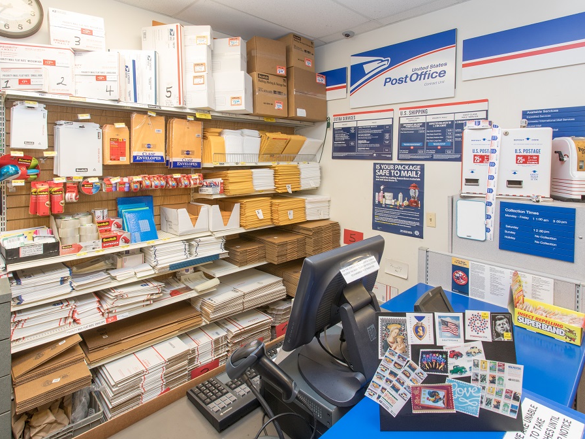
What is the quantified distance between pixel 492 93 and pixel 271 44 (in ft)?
5.78

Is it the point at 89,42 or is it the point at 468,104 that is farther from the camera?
the point at 468,104

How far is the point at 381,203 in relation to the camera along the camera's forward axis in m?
3.16

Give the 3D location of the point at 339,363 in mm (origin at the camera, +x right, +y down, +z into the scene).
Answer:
(191, 585, 1418)

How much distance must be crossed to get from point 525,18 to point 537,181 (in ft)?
3.90

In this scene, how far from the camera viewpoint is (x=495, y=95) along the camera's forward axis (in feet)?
8.13

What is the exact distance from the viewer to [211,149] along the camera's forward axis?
8.90 ft

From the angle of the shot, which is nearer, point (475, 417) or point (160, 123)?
point (475, 417)

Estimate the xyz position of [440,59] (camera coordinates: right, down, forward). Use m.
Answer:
(1.13, -1.23, 2.71)

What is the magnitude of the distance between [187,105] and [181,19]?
0.85m

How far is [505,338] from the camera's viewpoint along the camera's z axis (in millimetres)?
972

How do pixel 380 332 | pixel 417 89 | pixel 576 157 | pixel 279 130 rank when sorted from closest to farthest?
pixel 380 332, pixel 576 157, pixel 417 89, pixel 279 130

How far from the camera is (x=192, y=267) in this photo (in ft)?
9.33

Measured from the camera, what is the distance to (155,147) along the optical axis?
2.44 metres

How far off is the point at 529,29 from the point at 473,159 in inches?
39.4

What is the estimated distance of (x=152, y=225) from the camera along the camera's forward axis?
2424 millimetres

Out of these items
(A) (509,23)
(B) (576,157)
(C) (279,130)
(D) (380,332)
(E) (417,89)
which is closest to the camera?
(D) (380,332)

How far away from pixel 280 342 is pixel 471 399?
2.16 meters

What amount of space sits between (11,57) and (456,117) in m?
2.88

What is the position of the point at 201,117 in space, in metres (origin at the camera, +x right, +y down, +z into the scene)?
(-0.70, -0.78, 2.63)

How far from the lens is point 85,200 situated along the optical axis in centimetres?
234

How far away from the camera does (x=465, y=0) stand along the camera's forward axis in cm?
254

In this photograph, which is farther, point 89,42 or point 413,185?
point 413,185
